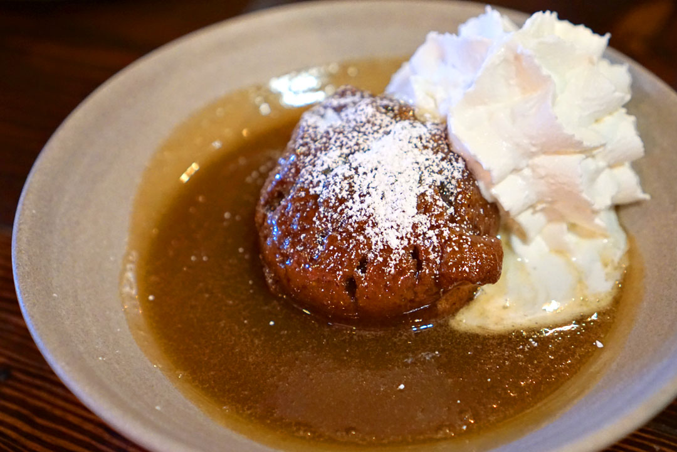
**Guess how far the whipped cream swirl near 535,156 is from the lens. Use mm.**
252

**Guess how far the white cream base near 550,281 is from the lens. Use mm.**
254

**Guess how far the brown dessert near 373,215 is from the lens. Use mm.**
238

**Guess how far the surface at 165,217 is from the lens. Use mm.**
281

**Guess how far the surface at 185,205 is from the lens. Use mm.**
287

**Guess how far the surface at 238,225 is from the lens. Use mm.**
281

